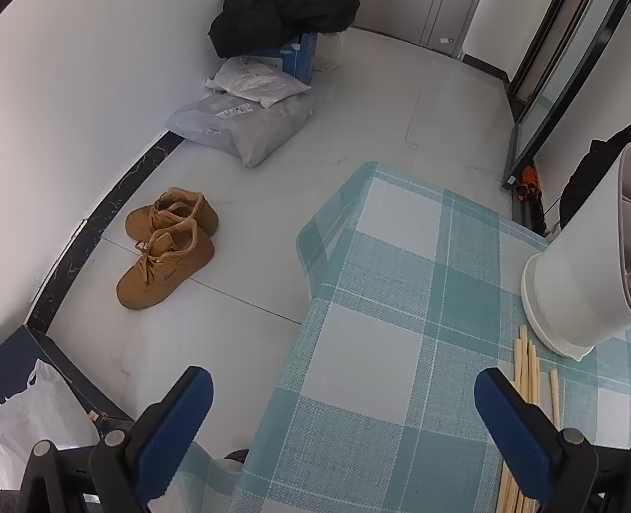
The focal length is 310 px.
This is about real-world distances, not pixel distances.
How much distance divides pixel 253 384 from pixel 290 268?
28.4cm

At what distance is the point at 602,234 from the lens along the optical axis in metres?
0.143

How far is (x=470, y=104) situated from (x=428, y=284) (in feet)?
5.134

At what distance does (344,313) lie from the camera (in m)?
0.222

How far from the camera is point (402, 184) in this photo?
0.305m

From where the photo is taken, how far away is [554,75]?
0.855 metres

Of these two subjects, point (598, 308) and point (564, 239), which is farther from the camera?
point (564, 239)

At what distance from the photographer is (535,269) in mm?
232

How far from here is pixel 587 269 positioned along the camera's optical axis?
0.160 meters

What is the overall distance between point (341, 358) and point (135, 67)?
2.949 feet

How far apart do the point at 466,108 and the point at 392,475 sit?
163.0 cm

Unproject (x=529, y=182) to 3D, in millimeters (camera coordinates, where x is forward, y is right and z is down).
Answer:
(906, 770, -293)

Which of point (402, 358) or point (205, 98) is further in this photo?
point (205, 98)

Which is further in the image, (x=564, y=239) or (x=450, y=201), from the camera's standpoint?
(x=450, y=201)

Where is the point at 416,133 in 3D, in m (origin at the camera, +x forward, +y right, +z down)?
(1.100, 0.385, -0.490)

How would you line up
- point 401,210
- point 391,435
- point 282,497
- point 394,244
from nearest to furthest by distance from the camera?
1. point 282,497
2. point 391,435
3. point 394,244
4. point 401,210

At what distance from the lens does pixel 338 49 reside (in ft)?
4.265

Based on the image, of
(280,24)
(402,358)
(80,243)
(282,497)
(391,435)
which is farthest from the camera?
(280,24)

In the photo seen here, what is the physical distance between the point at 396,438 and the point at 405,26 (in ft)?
8.247

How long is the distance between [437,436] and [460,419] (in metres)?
0.023

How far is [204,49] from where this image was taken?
833 mm

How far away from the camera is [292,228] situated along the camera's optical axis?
31.37 inches

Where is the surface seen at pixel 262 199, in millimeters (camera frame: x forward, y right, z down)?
(842, -147, -159)
